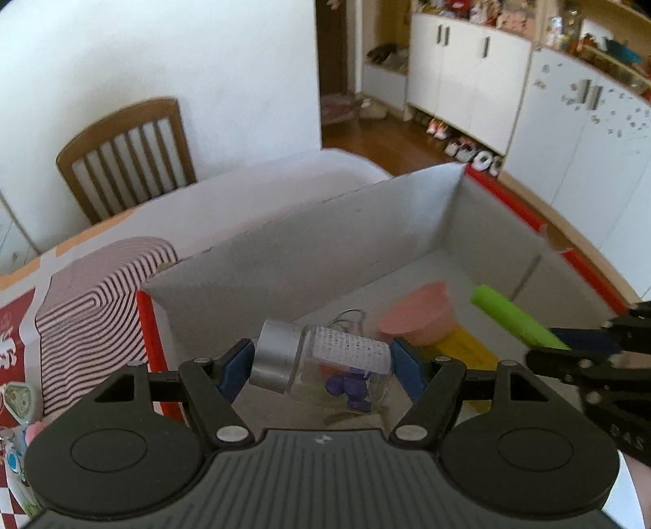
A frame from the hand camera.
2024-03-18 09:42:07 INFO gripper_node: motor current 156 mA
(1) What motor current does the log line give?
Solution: 156 mA
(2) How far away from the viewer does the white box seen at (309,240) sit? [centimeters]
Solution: Depth: 21.1 cm.
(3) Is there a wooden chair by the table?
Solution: Yes, a wooden chair stands at the far side of the table.
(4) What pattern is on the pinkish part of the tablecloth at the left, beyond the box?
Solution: Dark curved stripes
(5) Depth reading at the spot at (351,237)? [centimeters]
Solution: Roughly 23.0 cm.
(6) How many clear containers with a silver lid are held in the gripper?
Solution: Just one
